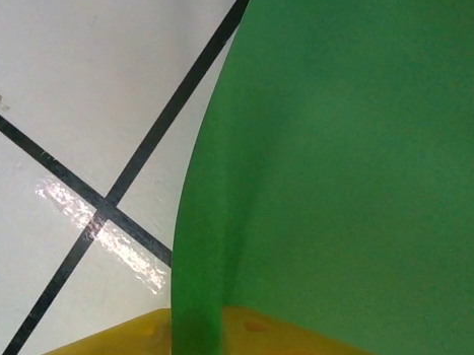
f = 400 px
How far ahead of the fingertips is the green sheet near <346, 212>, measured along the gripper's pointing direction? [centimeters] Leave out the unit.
1.2
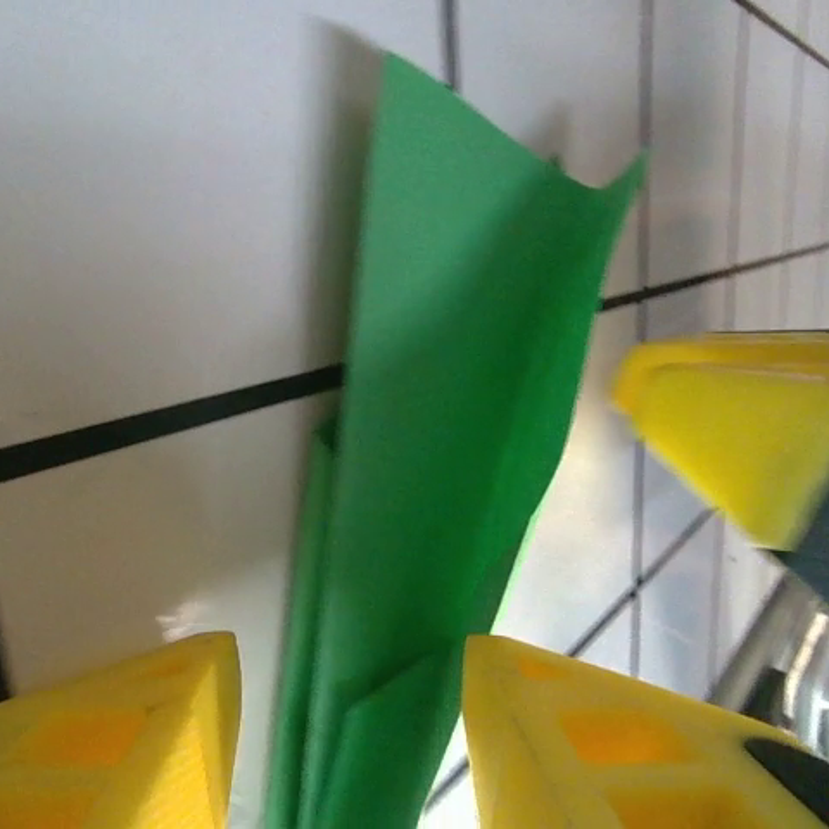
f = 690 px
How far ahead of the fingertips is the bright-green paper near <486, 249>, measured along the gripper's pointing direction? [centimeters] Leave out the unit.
6.4
